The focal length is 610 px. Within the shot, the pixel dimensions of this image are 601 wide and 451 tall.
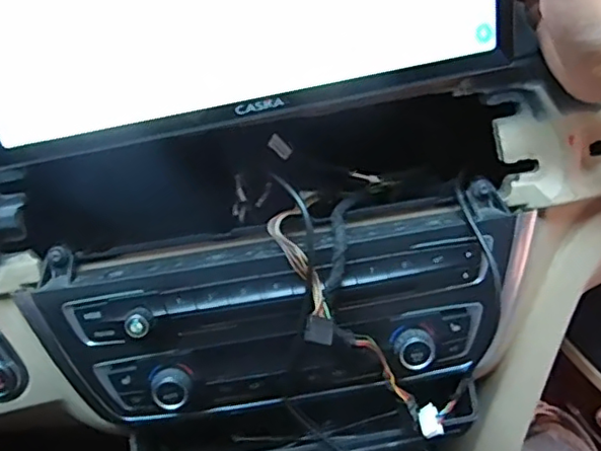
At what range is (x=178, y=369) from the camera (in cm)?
40.7

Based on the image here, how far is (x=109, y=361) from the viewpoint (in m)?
0.410

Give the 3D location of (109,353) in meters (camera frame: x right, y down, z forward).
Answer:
(-0.128, 0.086, 0.407)

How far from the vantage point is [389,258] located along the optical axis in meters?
0.394

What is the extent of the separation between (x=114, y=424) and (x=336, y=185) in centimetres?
24.4

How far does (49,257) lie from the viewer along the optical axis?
0.414 metres

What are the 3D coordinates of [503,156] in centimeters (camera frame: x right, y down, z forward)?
(13.3, -4.5, 40.8)

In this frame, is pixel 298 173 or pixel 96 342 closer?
pixel 96 342

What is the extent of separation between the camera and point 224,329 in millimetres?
403

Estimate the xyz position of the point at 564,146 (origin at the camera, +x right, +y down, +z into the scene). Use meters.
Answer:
(0.171, -0.051, 0.403)

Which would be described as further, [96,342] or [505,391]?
[505,391]

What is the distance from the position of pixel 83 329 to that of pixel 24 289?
0.152 feet

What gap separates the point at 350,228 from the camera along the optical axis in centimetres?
41.7

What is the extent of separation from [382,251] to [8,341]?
0.262 meters

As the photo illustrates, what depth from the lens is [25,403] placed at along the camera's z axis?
44.1 centimetres

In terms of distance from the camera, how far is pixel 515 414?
478 mm

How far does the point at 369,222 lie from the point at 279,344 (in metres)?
0.103

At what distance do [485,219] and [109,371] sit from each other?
271 millimetres

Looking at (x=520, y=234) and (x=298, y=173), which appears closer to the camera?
(x=520, y=234)

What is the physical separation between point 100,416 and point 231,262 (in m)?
0.154

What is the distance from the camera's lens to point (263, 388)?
0.417 m
